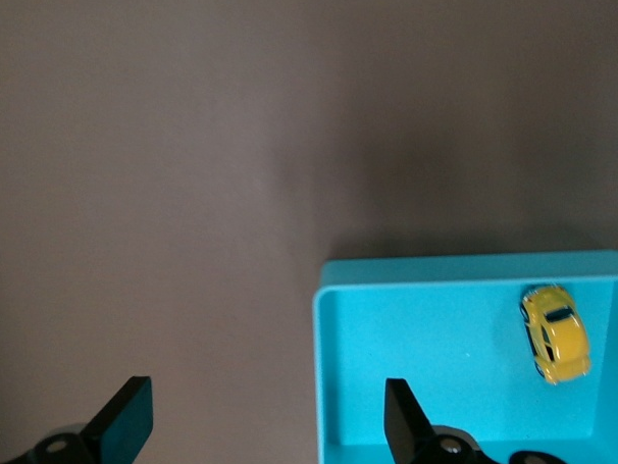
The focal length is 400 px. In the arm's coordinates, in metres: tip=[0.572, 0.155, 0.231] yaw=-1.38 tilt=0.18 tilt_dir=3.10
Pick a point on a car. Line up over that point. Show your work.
Car: pixel (555, 328)
Going straight down, the gripper lands at: (293, 238)
Offset right in the image ≈ 0.240 m
Offset up in the image ≈ -0.077 m
Image right, in the arm's axes = (cos(yaw), sin(yaw)) = (cos(-1.38), sin(-1.38)) = (0.190, -0.982)
Image up, in the arm's axes = (-sin(yaw), cos(yaw)) = (0.982, 0.190)
Move = offset right × image right + offset up × image up = 0.240 × (0.190, -0.982) + (-0.077) × (0.982, 0.190) = (-0.030, -0.250) m
Target = tip + move = (0.572, 0.155) + (-0.030, -0.250) = (0.542, -0.095) m
Length of the move = √((-0.030)² + (-0.250)²) = 0.252 m
Lined up already (within 0.02 m)? 0.252 ≥ 0.02, so no
